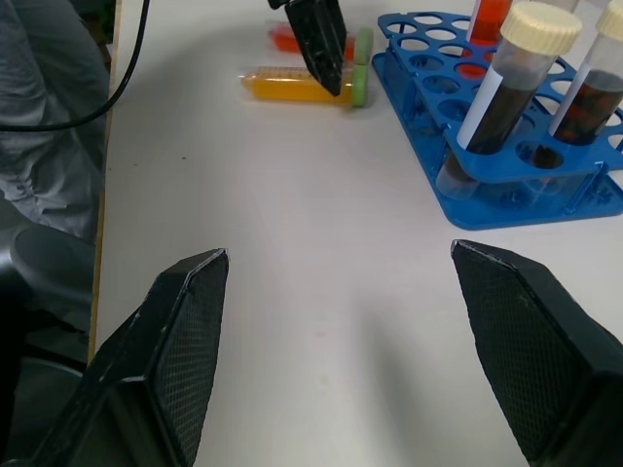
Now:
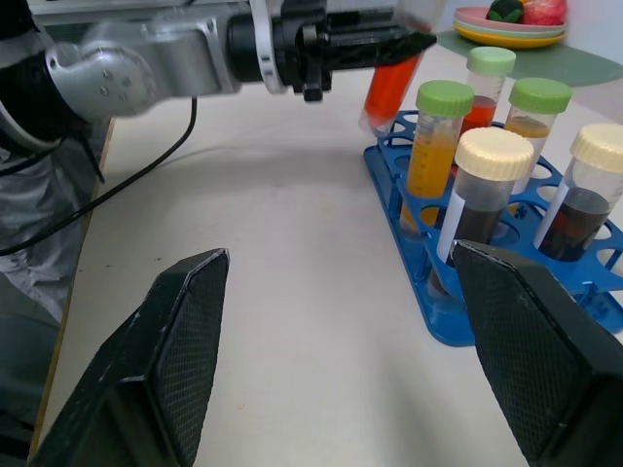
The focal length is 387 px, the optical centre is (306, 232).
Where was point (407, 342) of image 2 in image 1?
[425, 226]
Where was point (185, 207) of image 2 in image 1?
[202, 112]
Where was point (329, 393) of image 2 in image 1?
[357, 267]
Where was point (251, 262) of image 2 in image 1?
[273, 160]
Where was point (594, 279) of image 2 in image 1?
[605, 159]
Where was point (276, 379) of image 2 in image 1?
[308, 257]
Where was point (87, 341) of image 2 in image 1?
[127, 230]
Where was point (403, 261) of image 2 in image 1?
[419, 157]
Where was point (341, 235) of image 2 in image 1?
[358, 135]
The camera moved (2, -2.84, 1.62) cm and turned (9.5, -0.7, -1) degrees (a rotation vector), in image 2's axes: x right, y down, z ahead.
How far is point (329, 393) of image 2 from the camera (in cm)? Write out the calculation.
Same point in image 1: (357, 267)
Lens distortion: small
Without the rotation = (357, 267) rotated by (-9.5, 0.7, 1) degrees = (362, 334)
Shift in y = 334 - 393 = -59 px
Pixels from centre = 334 - 232 = 102 px
Depth = (focal length · move down - pixels from centre · move ahead) / shift = (387 · (-2.84) - 102 · 1.62) / (-59) = (-1099.08 - 165.24) / (-59) = -1264.32 / (-59) = 21.4 cm
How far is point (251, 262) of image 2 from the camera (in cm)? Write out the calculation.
Same point in image 1: (273, 160)
Lens distortion: small
Without the rotation = (273, 160) rotated by (-9.5, 0.7, 1) degrees = (279, 225)
Shift in y = 225 - 262 = -37 px
Pixels from centre = 225 - 232 = -7 px
Depth = (focal length · move down - pixels from centre · move ahead) / shift = (387 · (-2.84) - (-7) · 1.62) / (-37) = (-1099.08 - (-11.34)) / (-37) = -1087.74 / (-37) = 29.4 cm
